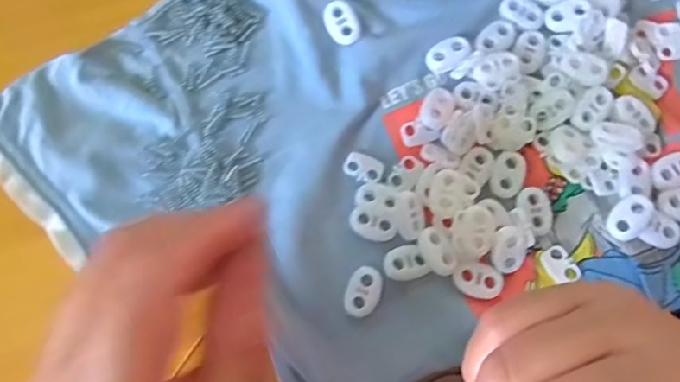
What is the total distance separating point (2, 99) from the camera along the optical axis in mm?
272

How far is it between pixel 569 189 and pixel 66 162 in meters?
0.235

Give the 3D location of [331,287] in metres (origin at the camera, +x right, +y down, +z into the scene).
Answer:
(-0.004, 0.044, 0.255)

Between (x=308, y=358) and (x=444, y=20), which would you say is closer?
(x=308, y=358)

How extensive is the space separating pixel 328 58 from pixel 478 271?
0.409 ft

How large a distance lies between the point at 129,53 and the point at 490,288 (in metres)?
0.208

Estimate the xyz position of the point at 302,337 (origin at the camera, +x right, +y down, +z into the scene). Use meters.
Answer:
(-0.016, 0.065, 0.249)

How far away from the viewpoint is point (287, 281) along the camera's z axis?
25.5 centimetres

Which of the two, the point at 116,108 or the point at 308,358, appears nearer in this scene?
the point at 308,358

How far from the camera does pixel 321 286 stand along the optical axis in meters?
0.255

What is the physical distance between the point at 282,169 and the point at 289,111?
2.9cm

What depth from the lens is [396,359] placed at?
0.248m

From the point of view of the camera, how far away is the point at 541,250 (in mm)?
254

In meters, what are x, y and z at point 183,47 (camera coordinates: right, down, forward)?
(-0.078, -0.072, 0.278)

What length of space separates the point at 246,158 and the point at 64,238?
0.091 meters

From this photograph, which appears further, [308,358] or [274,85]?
[274,85]

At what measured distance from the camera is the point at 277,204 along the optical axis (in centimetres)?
26.2

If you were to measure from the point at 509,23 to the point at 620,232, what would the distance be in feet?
0.365

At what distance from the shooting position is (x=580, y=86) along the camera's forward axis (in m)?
0.260

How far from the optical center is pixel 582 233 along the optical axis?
0.255 metres

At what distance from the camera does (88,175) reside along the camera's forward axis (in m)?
0.264
